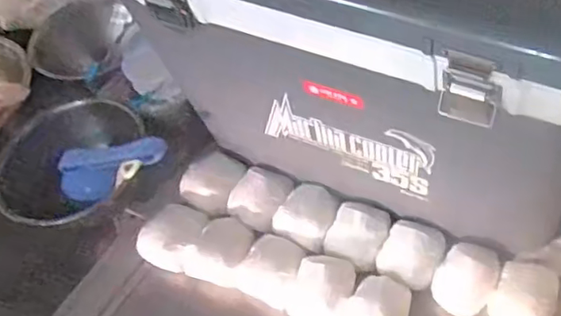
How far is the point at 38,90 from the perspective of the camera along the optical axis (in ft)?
3.075

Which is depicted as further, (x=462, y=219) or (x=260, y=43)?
(x=462, y=219)

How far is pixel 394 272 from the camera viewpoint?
66.8 centimetres

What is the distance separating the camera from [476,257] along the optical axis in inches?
25.35

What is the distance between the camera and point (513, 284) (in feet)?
2.015

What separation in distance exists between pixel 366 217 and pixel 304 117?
163mm

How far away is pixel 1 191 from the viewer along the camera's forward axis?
2.782 feet

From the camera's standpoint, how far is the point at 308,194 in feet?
2.506

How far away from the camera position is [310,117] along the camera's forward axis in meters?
0.617

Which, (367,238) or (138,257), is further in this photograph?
(138,257)

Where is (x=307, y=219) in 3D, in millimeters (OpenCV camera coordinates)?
(37, 77, 738)

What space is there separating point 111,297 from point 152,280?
5.0 cm

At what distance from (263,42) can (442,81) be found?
0.188 metres

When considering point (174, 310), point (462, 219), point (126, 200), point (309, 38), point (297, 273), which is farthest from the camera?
point (126, 200)

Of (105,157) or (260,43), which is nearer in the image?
(260,43)

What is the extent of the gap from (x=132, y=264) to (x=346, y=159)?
1.072 feet

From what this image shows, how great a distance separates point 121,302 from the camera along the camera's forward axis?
784 millimetres

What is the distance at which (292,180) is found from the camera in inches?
30.66

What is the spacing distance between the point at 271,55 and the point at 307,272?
0.259m

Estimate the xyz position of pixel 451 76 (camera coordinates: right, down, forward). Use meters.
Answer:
(0.134, -0.064, 0.438)

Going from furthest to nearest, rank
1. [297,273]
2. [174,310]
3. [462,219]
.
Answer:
[174,310]
[297,273]
[462,219]

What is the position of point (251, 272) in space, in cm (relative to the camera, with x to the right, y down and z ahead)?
(-2.9, 13.5, 70.9)

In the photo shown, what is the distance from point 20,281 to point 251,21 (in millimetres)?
627
